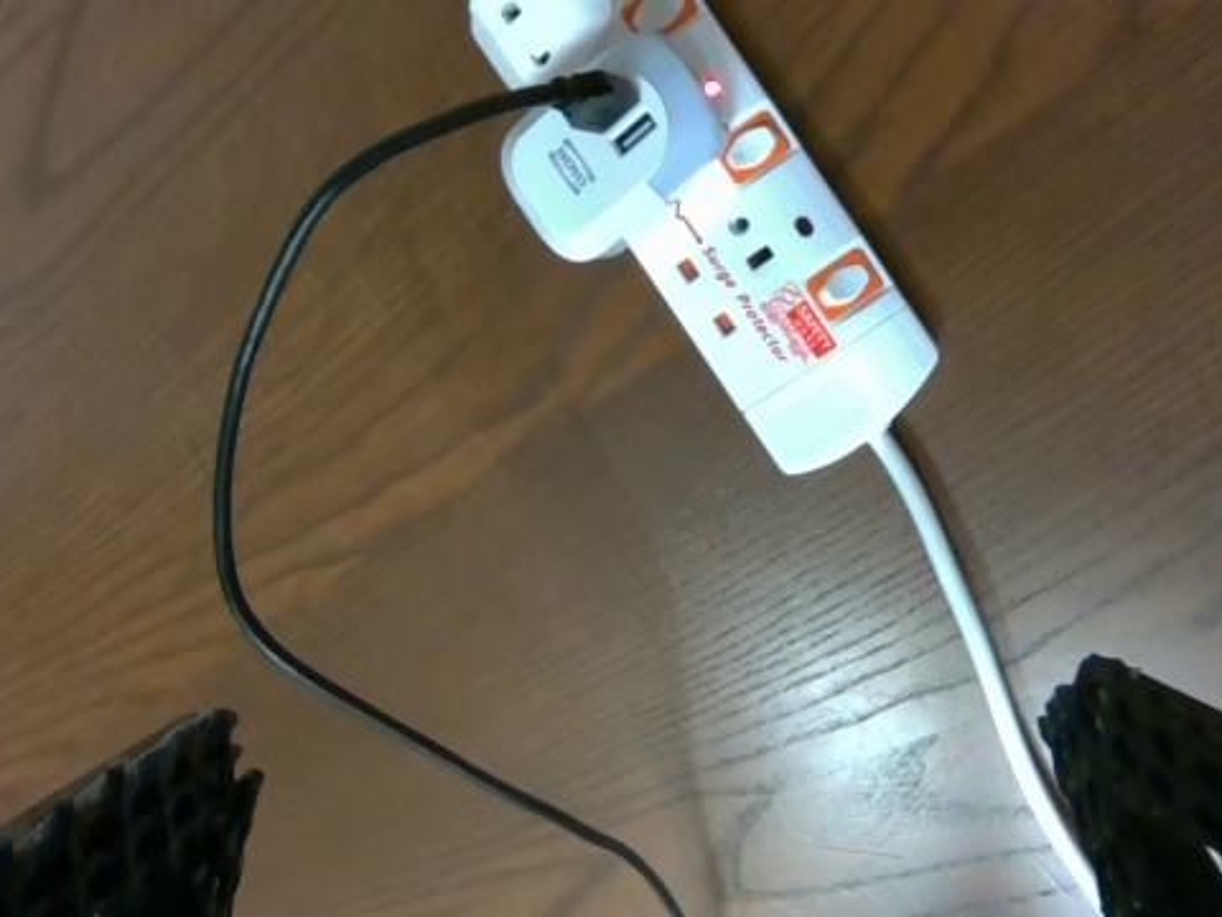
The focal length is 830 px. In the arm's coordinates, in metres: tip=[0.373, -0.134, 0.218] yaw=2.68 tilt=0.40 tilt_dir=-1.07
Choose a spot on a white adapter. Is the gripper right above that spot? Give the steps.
White adapter: pixel (693, 189)
Spot straight below the gripper: (817, 442)
Offset right in the picture ≈ -0.045 m
Offset up in the picture ≈ 0.085 m
Picture right, in the arm's axes = (cos(yaw), sin(yaw)) = (cos(2.68), sin(2.68)) = (-0.895, 0.445)
Picture up, in the arm's axes = (-sin(yaw), cos(yaw)) = (-0.445, -0.895)
Move = offset right × picture right + offset up × picture up = -0.045 × (-0.895, 0.445) + 0.085 × (-0.445, -0.895) = (0.002, -0.096) m
Goal = tip + move = (0.373, -0.134) + (0.002, -0.096) = (0.375, -0.230) m
Length of the move = √(0.002² + (-0.096)²) = 0.096 m
Lined up (within 0.02 m)? 0.096 ≥ 0.02, so no
